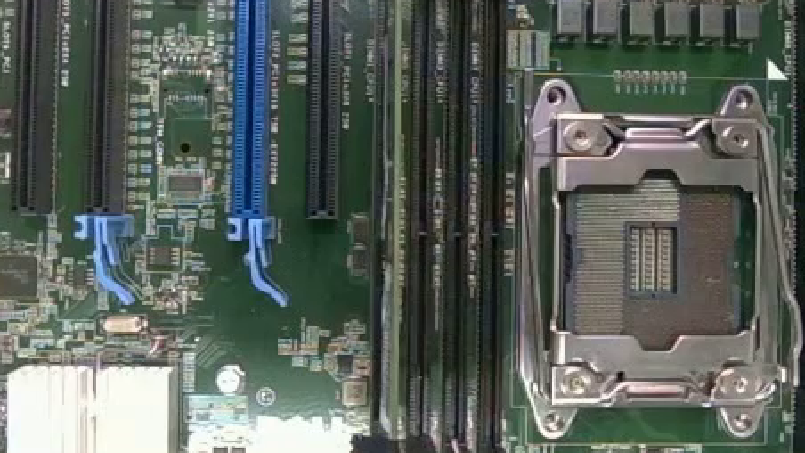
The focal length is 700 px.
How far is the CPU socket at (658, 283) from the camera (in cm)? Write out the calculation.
Actual span: about 8.4 cm
Endpoints: (658, 116), (658, 405)
Apparent span = 405 - 116 = 289 px
Depth = focal length * actual span / apparent span = 700 * 8.4 / 289 = 20.3 cm
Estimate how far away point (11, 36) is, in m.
0.21
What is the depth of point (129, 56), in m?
0.20
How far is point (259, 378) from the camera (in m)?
0.20
